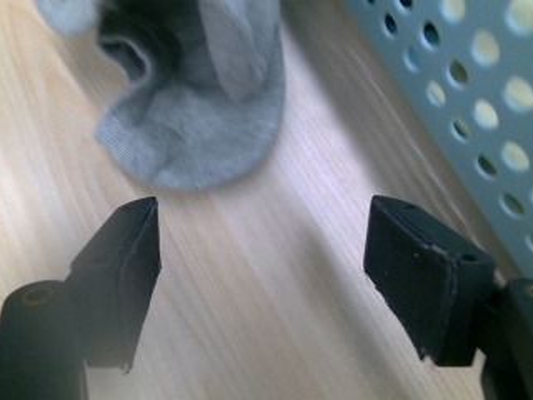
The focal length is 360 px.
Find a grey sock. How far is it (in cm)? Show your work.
Position in the image: (189, 129)
Edges: (124, 94), (283, 94)
Size in pixels = 283 − 124 = 159 px
Actual size ≈ 6.4 cm
Depth = focal length × actual size ÷ size in pixels = 360 × 6.4 ÷ 159 = 14.5 cm
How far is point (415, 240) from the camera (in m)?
0.076
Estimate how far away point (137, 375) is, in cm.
14.6
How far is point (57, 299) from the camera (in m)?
0.064
